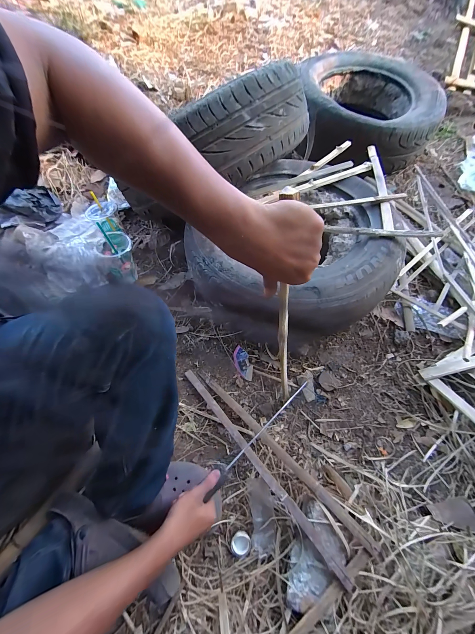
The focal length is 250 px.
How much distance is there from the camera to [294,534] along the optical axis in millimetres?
504

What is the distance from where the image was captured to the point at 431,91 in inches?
41.26

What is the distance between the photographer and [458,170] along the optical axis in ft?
3.58

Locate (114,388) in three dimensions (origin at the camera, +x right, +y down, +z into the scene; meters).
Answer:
(-0.159, 0.092, 0.317)

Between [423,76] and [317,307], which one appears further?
[423,76]

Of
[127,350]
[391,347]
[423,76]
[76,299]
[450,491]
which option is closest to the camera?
[127,350]

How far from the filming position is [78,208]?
1.00m

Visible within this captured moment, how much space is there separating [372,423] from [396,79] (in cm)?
153.5

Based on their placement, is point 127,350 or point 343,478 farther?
point 343,478

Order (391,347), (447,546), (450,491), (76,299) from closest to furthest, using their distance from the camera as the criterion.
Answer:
(76,299) < (447,546) < (450,491) < (391,347)

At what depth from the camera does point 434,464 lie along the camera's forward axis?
0.56m

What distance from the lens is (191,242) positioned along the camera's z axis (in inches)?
24.12

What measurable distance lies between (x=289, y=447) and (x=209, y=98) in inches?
31.32

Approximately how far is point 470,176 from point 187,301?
1217mm

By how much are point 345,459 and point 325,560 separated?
7.57 inches

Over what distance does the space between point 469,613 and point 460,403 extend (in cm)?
37.5

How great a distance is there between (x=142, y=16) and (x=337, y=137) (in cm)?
173.1

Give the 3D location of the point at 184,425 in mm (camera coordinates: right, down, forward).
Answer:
(-130, 268, 605)

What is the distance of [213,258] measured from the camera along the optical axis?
57.3 cm

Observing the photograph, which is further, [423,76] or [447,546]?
[423,76]

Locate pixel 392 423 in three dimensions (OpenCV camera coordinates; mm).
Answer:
(386, 264, 609)

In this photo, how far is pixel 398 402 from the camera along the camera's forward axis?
631mm

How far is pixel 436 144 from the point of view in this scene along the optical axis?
4.013ft
